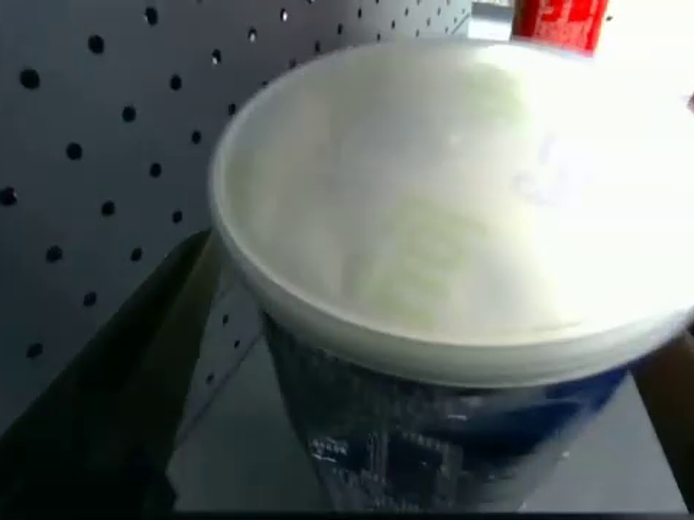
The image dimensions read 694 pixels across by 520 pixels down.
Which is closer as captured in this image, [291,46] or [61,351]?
[61,351]

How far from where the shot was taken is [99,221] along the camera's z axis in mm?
184

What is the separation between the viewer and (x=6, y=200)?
0.155 meters

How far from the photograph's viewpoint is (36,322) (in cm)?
17.4

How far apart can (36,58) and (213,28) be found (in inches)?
3.13

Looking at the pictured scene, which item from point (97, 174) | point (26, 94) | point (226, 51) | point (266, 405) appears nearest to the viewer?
point (26, 94)

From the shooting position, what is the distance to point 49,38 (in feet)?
0.510

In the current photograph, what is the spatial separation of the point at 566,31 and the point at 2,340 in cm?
34.5

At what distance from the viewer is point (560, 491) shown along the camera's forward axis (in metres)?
0.206

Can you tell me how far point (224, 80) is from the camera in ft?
0.738

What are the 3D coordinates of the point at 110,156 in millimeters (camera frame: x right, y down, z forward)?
(-89, -39, 182)

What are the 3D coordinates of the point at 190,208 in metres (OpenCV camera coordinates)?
(-0.072, -0.023, 0.223)

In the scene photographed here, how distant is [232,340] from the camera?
267 mm

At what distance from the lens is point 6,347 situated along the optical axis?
0.167m

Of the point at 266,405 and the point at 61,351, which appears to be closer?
the point at 61,351

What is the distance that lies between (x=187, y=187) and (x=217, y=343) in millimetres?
86

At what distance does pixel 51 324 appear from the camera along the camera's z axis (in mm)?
179

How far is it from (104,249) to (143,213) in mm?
22

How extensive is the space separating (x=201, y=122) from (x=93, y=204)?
6.3 cm

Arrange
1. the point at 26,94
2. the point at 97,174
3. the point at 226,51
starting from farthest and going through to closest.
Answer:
the point at 226,51
the point at 97,174
the point at 26,94

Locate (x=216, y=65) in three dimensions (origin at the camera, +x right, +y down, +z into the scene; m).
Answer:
(-0.059, -0.088, 0.218)

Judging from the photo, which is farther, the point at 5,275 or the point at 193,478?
the point at 193,478

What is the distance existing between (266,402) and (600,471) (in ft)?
0.561
